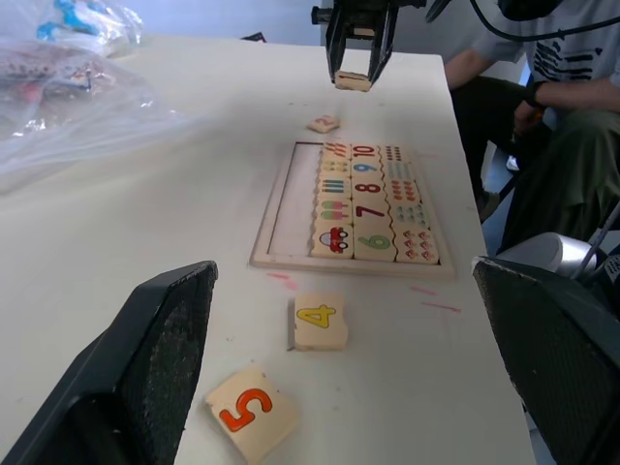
- measured depth of the surface at x=397, y=441: 161 mm
- closer to viewer the surface at x=305, y=170 vs the person located at x=542, y=87: The surface at x=305, y=170
- the surface at x=191, y=138 distance from viewpoint: 406 mm
- the surface at x=419, y=128 depth (from camera): 448 mm
- deeper of the surface at x=181, y=328 and the surface at x=511, y=135: The surface at x=511, y=135
- measured depth of the surface at x=262, y=156: 378 mm
- the person located at x=542, y=87–the surface at x=181, y=328 distance: 1050 mm
